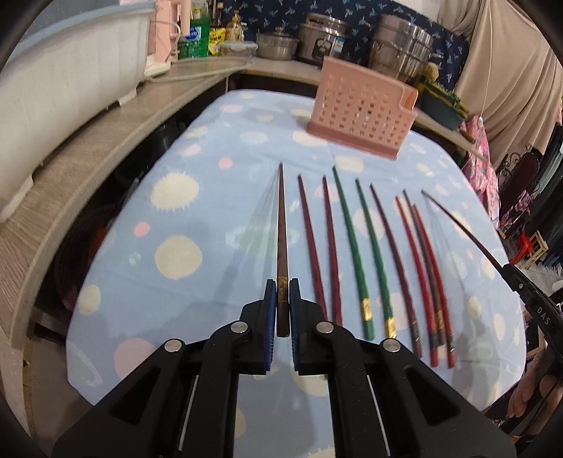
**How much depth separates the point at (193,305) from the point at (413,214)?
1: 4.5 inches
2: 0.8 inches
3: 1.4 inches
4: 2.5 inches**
1

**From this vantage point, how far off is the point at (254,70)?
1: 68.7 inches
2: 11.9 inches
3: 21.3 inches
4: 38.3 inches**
3

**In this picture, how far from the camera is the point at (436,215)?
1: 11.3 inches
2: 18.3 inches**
1

